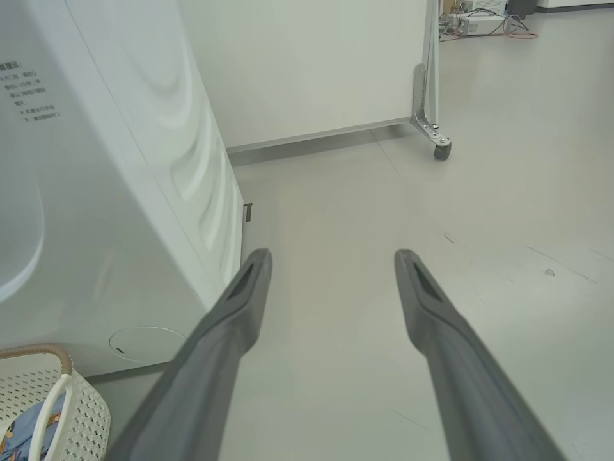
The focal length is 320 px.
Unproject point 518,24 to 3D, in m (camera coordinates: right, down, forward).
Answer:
(1.726, -1.687, 2.526)

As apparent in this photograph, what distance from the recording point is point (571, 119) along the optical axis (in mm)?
1069

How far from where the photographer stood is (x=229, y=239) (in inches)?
26.61

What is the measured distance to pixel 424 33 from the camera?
93.0 cm

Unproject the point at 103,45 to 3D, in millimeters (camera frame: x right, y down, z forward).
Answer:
(-200, -182, 320)

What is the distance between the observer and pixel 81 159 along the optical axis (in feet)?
0.966

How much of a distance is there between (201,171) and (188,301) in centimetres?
24.5

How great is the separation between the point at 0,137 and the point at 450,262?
69.6 cm

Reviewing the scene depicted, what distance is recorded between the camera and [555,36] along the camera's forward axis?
2.099m

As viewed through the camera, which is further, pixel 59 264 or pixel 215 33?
pixel 215 33

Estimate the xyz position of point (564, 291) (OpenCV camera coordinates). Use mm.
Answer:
(477, 111, 542)

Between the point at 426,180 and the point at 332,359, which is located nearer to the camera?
the point at 332,359

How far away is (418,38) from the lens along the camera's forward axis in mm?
937

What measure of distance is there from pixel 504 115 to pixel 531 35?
169.9cm

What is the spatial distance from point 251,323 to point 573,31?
126.80 inches

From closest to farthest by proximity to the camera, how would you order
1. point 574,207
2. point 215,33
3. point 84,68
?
point 84,68 → point 574,207 → point 215,33

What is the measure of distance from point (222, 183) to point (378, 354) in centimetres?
49.0

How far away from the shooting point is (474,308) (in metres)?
0.549

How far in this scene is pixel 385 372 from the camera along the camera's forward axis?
0.485 metres

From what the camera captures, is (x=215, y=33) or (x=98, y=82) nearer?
(x=98, y=82)

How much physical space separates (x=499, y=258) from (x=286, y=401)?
1.671 feet

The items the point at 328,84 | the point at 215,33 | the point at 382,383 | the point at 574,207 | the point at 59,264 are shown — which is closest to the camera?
the point at 59,264

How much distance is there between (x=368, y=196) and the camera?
88.5cm
